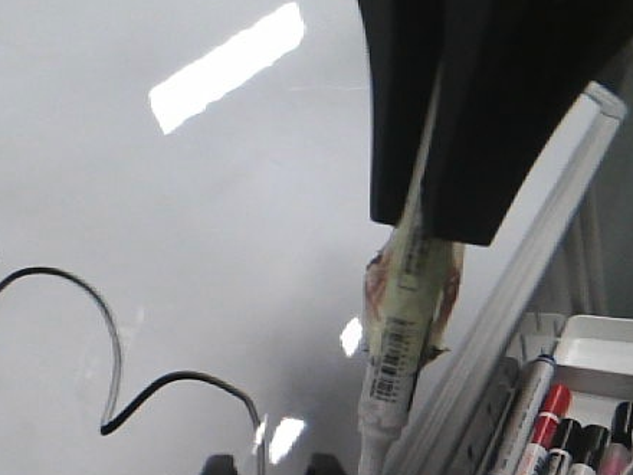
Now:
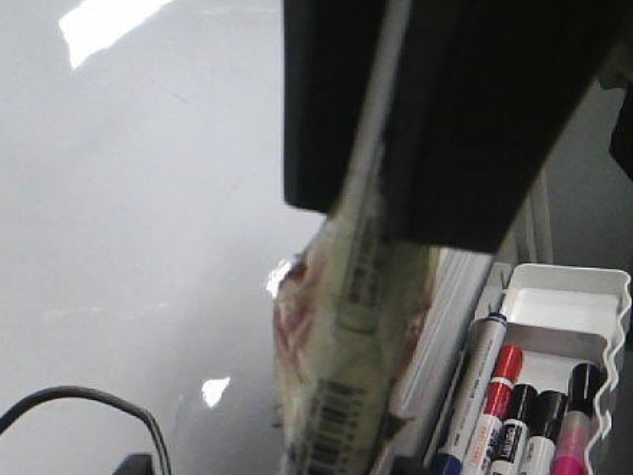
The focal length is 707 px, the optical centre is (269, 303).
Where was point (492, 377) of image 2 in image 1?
[540, 412]
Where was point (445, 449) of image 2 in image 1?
[493, 472]
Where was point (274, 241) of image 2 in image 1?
[346, 273]
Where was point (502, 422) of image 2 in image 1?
[548, 451]
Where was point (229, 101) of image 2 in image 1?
[313, 164]
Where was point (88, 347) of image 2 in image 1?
[205, 344]
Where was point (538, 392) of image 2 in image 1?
[582, 426]
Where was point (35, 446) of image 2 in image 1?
[168, 411]
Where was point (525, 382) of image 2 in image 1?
[571, 417]
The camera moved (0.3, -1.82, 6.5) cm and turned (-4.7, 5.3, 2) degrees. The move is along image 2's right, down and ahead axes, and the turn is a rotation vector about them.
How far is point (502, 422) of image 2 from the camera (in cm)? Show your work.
Same point in image 1: (548, 451)
Lens distortion: small
Corrected for the turn = (548, 451) rotated by (4.7, -5.3, -2) degrees = (476, 379)
Disparity in y = 379 − 422 = -43 px
Pixels from centre = 379 − 303 = 76 px
Depth = (focal length × move down − pixels from centre × move ahead) ÷ disparity = (707 × (-1.82) − 76 × 6.5) ÷ (-43) = (-1286.74 − 494) ÷ (-43) = -1780.74 ÷ (-43) = 41.4 cm
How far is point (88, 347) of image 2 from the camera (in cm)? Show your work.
Same point in image 1: (205, 344)
Lens distortion: small
Corrected for the turn = (205, 344) rotated by (4.7, -5.3, -2) degrees = (139, 289)
Disparity in y = 289 − 347 = -58 px
Pixels from centre = 289 − 303 = -14 px
Depth = (focal length × move down − pixels from centre × move ahead) ÷ disparity = (707 × (-1.82) − (-14) × 6.5) ÷ (-58) = (-1286.74 − (-91)) ÷ (-58) = -1195.74 ÷ (-58) = 20.6 cm
